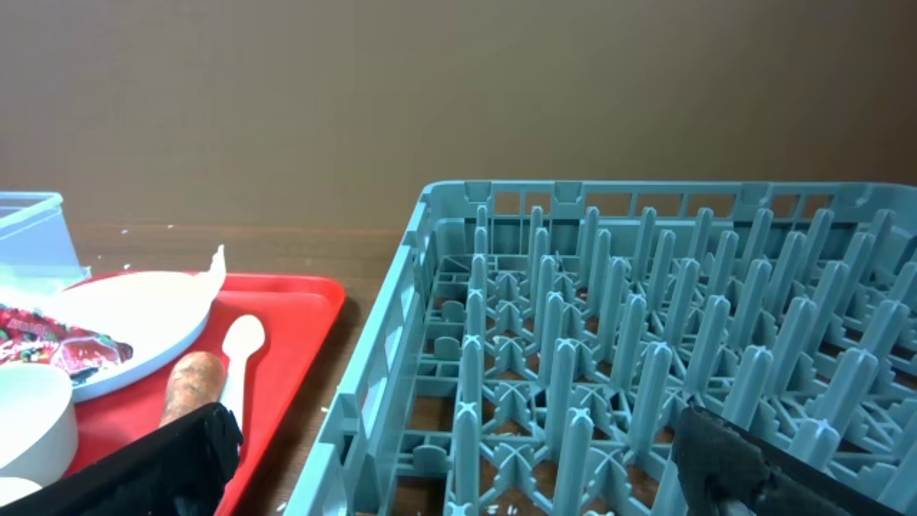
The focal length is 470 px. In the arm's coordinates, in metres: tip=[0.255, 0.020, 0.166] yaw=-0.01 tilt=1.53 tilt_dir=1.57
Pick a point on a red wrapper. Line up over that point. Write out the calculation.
Red wrapper: pixel (39, 341)
Going straight down, the gripper lands: below the image
Error right in the image ≈ -0.337 m
Error up in the image ≈ 0.226 m
Image right, in the arm's axes = (cos(yaw), sin(yaw)) = (cos(-0.01), sin(-0.01)) = (1.000, -0.010)
Image up, in the arm's axes = (-sin(yaw), cos(yaw)) = (0.010, 1.000)
Move = error right × image right + error up × image up = -0.337 × (1.000, -0.010) + 0.226 × (0.010, 1.000) = (-0.335, 0.229) m
Goal = tip + move = (0.255, 0.020) + (-0.335, 0.229) = (-0.080, 0.249) m
Distance to move = √((-0.335)² + 0.229²) = 0.406 m
Lined up before the move (within 0.02 m)? 0.406 ≥ 0.02, so no
